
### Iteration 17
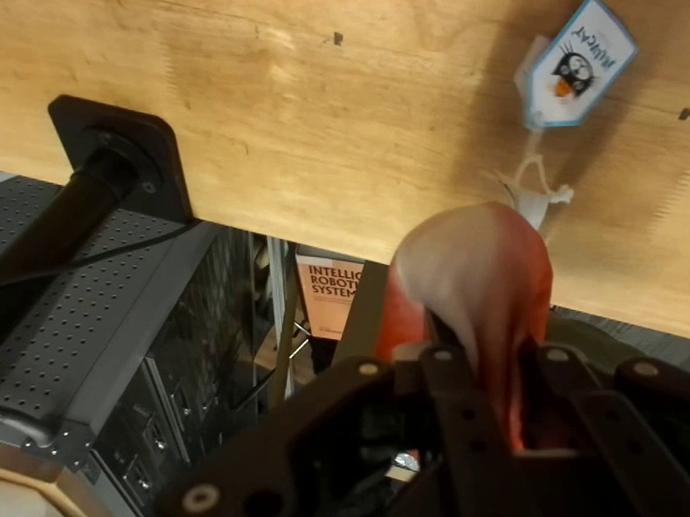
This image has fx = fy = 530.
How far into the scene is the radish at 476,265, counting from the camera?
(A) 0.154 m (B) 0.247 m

A


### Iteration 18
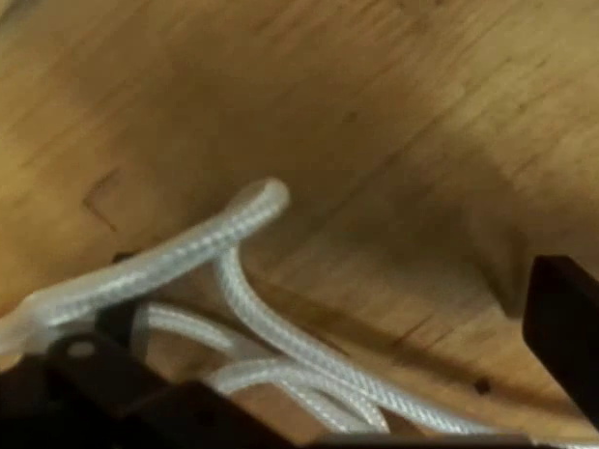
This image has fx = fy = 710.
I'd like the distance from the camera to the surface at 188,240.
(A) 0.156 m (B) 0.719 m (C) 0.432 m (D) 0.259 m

A

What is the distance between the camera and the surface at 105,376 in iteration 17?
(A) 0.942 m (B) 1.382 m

A

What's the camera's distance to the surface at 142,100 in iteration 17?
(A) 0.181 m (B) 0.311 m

B

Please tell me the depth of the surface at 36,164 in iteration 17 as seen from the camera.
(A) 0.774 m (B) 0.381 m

B

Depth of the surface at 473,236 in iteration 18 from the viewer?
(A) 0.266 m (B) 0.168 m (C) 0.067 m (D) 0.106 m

B

